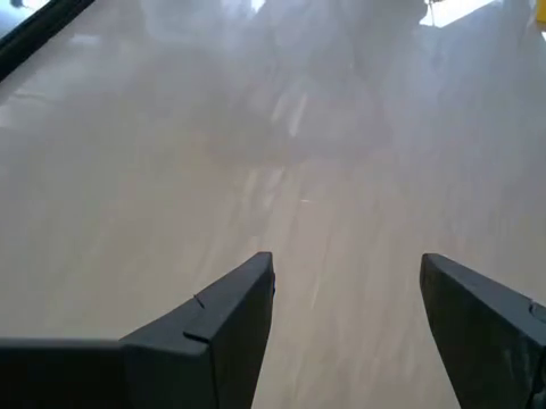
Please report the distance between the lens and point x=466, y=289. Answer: About 3.0 inches.
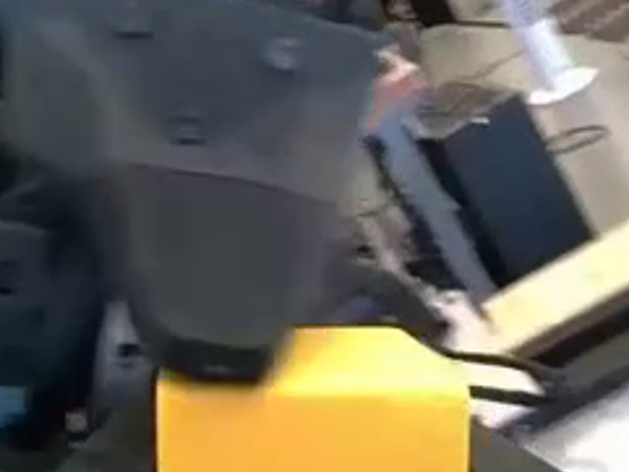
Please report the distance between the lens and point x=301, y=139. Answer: About 4.8 inches.
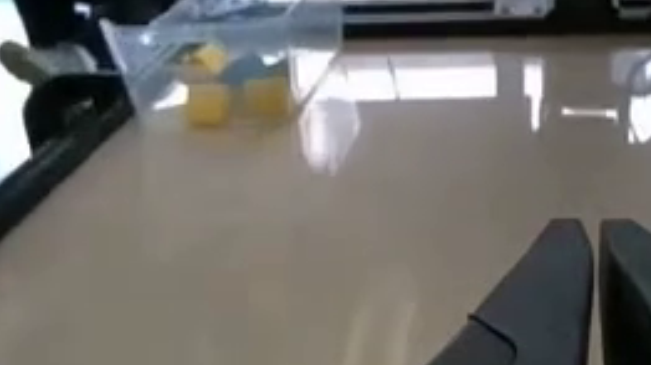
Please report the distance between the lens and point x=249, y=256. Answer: About 18.4 inches.
